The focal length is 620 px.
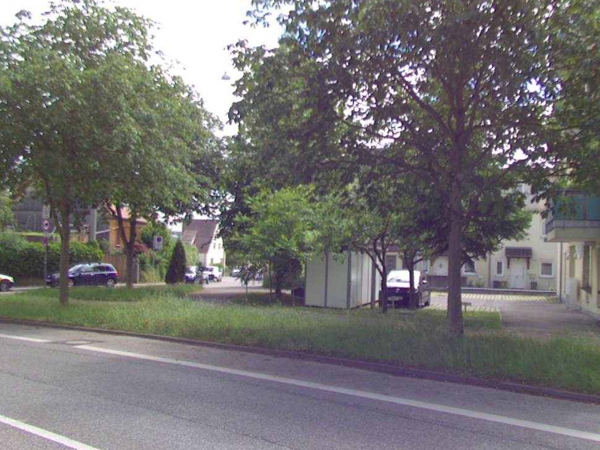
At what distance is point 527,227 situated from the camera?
1513 centimetres

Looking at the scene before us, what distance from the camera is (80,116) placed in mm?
14427

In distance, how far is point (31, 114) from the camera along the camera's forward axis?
15.4m

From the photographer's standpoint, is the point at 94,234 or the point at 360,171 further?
the point at 94,234

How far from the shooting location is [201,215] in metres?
29.4

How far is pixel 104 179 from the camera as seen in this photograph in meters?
18.6

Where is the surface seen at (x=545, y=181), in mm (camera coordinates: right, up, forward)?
(4023, 693, 9937)

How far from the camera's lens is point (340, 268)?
2140 centimetres

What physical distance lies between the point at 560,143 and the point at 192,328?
770 centimetres

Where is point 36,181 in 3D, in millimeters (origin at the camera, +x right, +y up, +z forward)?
(-8825, 1421, 21200)

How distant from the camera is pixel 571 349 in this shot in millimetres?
8945

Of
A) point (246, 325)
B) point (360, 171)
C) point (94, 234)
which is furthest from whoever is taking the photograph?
point (94, 234)

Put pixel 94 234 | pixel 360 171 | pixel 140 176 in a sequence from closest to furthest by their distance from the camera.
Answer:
pixel 360 171 < pixel 140 176 < pixel 94 234

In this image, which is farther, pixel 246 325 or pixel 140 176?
pixel 140 176

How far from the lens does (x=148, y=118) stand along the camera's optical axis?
16.4 m

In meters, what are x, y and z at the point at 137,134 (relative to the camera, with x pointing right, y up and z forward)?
(-3.88, 2.11, 15.12)

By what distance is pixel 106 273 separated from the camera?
36692mm

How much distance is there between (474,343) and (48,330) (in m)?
9.68

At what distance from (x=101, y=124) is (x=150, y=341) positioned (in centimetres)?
710

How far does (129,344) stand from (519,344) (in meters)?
7.02

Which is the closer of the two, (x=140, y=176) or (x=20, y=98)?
(x=20, y=98)

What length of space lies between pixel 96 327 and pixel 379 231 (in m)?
8.24

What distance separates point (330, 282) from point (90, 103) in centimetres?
995
